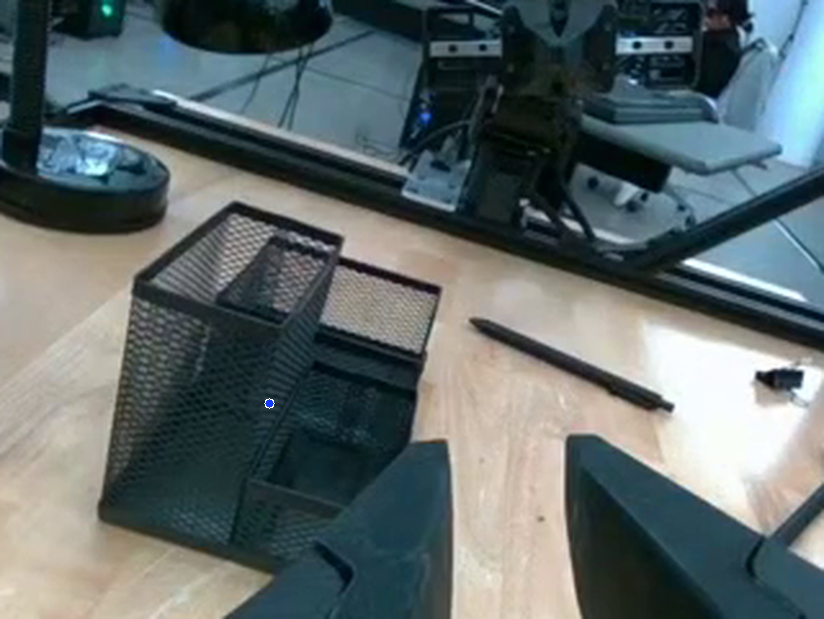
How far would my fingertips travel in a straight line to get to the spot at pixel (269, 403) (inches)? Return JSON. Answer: {"result_in": 7.5}
